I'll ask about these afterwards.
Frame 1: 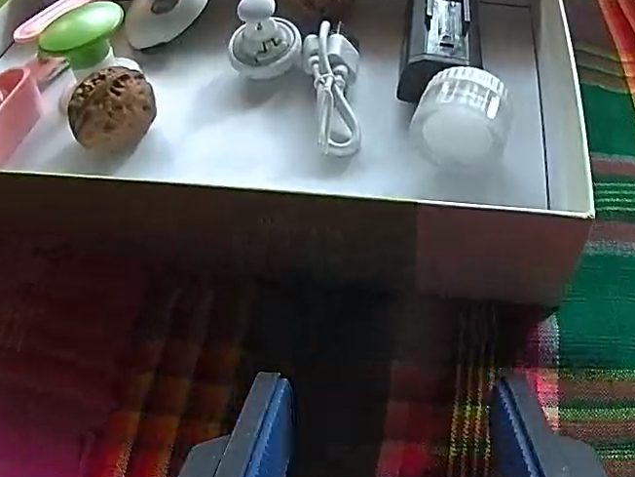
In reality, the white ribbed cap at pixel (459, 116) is 1.0 inches wide.
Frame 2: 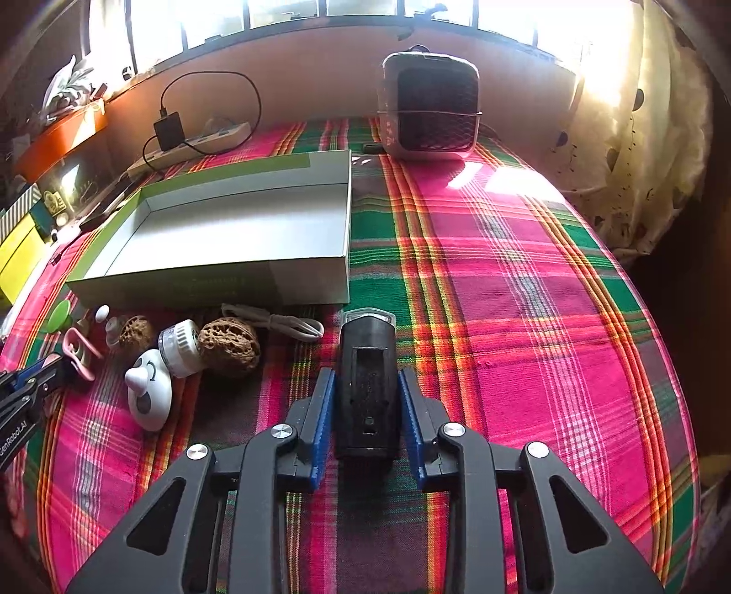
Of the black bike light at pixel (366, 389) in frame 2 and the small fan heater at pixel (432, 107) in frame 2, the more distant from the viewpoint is the small fan heater.
